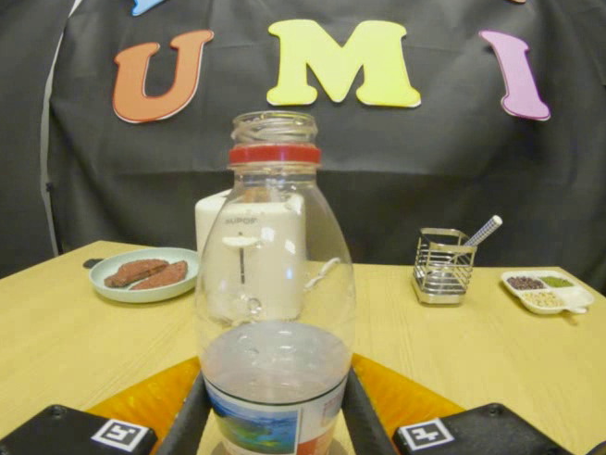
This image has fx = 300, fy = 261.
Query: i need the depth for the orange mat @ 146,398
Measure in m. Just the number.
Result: 0.086
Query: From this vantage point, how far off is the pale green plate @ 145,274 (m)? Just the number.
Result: 0.452
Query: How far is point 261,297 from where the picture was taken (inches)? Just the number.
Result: 3.6
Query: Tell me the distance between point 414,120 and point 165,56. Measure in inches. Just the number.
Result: 26.8
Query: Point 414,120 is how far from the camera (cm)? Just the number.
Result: 57.8
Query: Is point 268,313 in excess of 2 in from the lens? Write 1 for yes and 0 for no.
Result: 1
